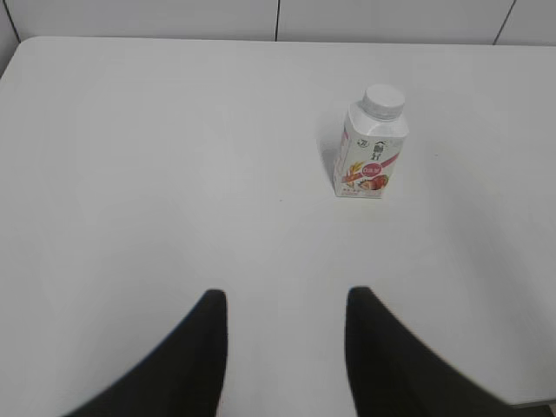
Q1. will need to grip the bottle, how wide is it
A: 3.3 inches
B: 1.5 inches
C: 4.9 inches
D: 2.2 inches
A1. D

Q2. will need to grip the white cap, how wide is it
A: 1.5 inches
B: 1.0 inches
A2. A

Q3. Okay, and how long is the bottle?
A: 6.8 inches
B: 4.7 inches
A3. B

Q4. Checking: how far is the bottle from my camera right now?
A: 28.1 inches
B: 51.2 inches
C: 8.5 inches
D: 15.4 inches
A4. D

